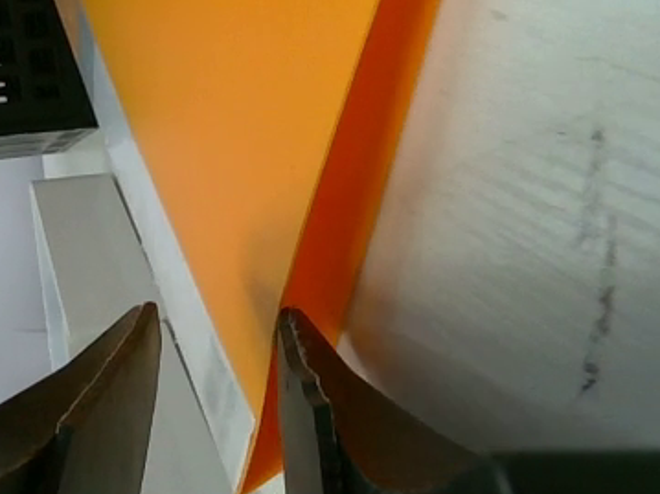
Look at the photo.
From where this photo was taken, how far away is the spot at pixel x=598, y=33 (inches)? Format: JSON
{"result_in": 3.2}
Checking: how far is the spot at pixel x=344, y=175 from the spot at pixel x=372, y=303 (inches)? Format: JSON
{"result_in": 1.0}
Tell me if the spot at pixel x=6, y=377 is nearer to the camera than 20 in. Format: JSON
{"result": false}
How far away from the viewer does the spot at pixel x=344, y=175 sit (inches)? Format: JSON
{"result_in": 4.9}
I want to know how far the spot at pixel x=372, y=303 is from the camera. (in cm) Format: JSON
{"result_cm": 13.7}
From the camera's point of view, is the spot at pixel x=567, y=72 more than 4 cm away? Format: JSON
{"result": true}
